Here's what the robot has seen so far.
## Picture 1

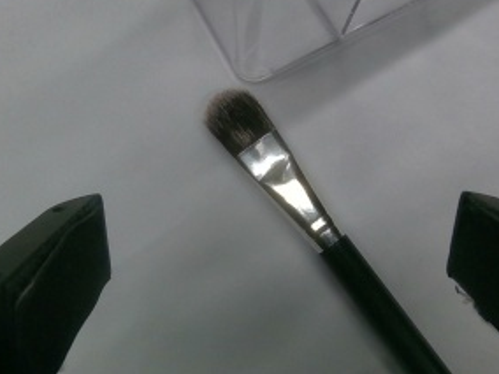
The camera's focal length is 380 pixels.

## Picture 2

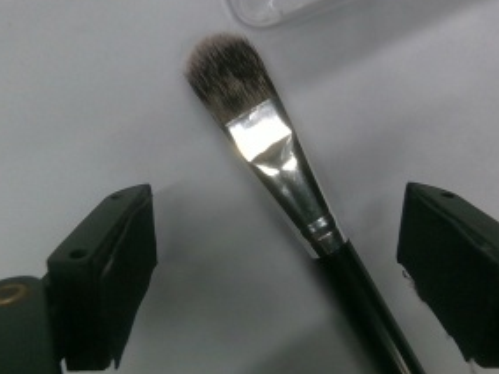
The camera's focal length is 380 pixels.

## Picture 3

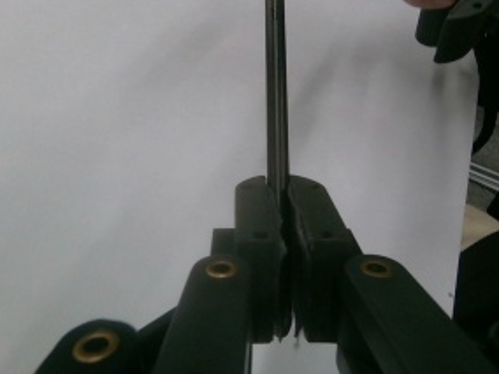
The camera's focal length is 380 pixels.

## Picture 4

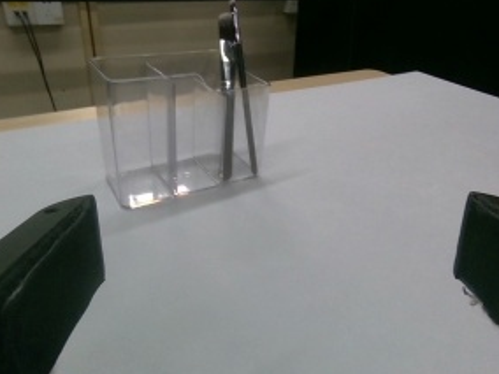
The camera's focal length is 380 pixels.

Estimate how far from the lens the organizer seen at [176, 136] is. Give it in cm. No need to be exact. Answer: 28 centimeters
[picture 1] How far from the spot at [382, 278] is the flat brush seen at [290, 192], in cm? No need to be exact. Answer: 5 centimeters
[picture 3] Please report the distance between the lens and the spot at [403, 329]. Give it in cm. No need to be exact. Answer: 6 centimeters
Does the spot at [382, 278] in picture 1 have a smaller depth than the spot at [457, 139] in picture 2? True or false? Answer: false
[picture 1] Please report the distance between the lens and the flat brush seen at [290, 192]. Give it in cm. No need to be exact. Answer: 14 centimeters
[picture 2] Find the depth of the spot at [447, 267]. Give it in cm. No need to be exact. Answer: 8 centimeters
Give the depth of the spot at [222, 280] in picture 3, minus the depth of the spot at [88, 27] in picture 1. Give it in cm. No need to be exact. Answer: -8 centimeters
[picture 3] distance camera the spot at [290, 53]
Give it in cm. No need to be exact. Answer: 33 centimeters
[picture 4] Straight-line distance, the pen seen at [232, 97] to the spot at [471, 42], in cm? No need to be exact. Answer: 111 centimeters
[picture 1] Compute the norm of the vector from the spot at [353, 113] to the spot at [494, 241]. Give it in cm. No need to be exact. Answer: 8 centimeters
